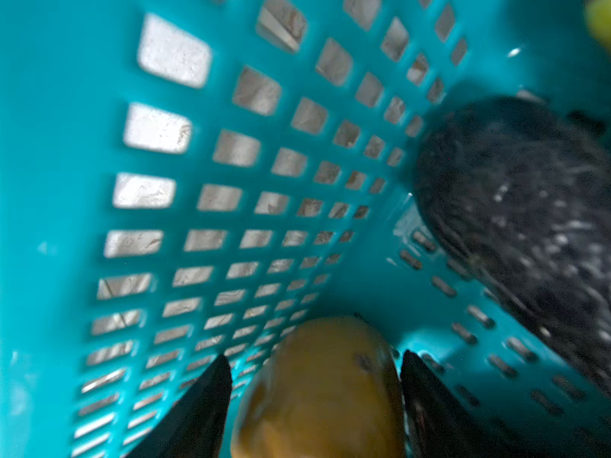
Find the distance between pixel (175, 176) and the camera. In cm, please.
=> 4.9cm.
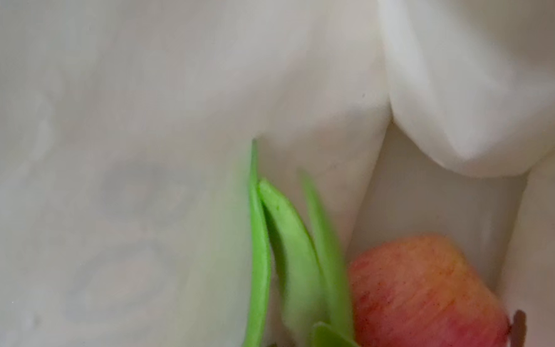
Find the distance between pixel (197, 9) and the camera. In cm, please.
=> 7.5cm.
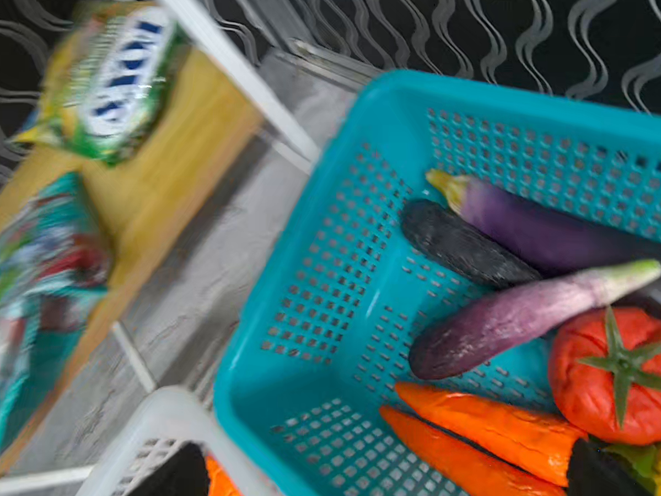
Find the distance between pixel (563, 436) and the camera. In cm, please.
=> 20.7cm.
